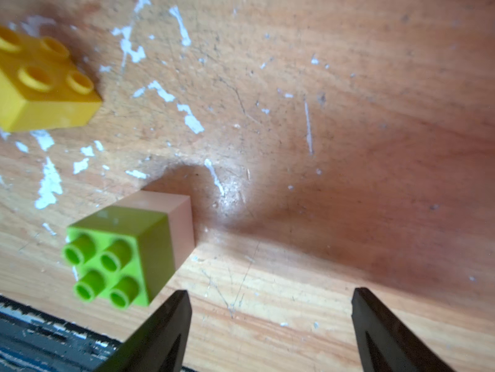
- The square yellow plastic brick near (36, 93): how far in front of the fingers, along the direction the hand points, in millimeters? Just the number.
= 22
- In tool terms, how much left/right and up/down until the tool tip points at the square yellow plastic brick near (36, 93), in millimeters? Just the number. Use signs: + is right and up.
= (-91, +80)
